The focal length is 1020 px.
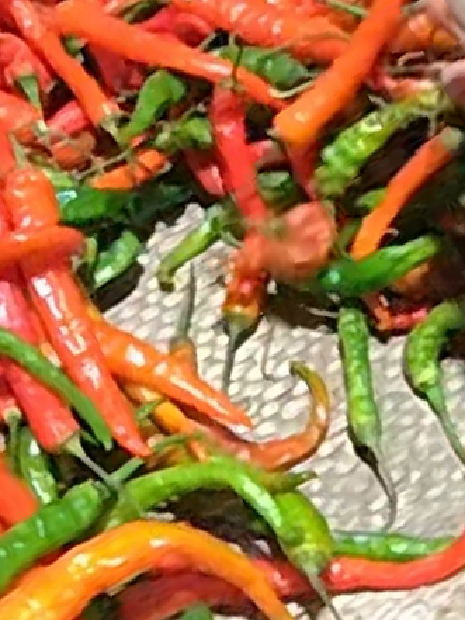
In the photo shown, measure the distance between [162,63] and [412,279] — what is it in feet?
0.444

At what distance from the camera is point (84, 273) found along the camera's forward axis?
403mm

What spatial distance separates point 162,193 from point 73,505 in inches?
6.34

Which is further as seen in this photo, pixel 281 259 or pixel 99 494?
pixel 281 259

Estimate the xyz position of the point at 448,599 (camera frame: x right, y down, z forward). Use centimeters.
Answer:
(7.2, 9.6, 33.5)

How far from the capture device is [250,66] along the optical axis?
422 millimetres

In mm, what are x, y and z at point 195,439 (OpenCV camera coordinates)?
(-13, 47, 367)

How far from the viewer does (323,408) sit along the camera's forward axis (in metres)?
0.393

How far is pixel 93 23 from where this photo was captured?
17.11 inches

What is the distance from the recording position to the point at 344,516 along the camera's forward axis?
378 millimetres

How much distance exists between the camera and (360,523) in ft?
1.218

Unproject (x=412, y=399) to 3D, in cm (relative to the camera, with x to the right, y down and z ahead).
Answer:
(7.1, 3.6, 40.3)

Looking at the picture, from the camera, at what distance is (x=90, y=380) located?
1.152 feet

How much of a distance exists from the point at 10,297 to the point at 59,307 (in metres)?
0.018

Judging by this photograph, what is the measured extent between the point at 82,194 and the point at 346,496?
6.13 inches

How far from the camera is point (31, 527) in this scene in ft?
1.039

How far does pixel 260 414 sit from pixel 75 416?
8.6 cm

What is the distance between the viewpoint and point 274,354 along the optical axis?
416 millimetres
